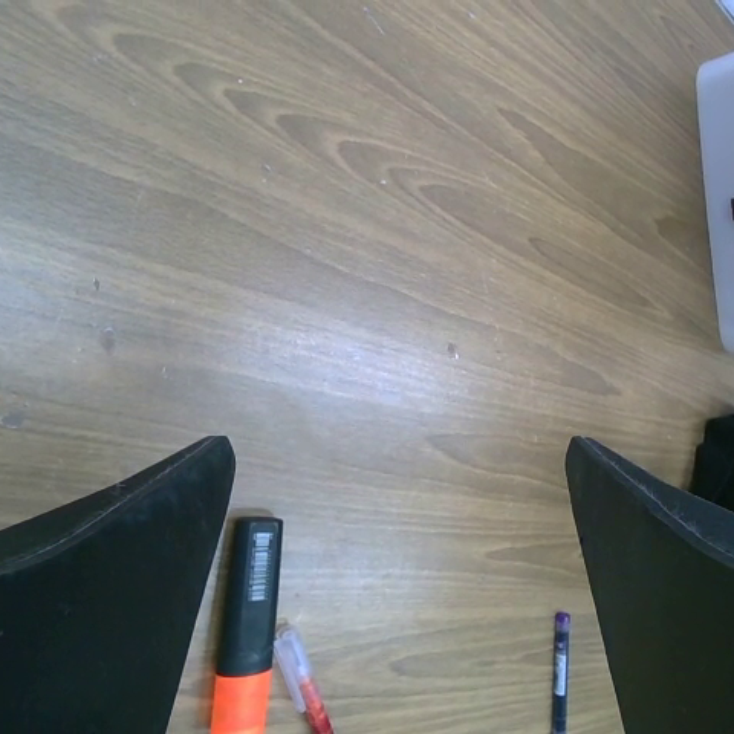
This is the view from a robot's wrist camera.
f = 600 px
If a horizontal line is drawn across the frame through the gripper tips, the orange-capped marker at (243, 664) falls below it.
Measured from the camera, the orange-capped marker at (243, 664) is 28.3 cm away.
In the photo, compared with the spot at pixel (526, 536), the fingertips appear higher.
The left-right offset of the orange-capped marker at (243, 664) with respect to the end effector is 7.9 cm to the left.
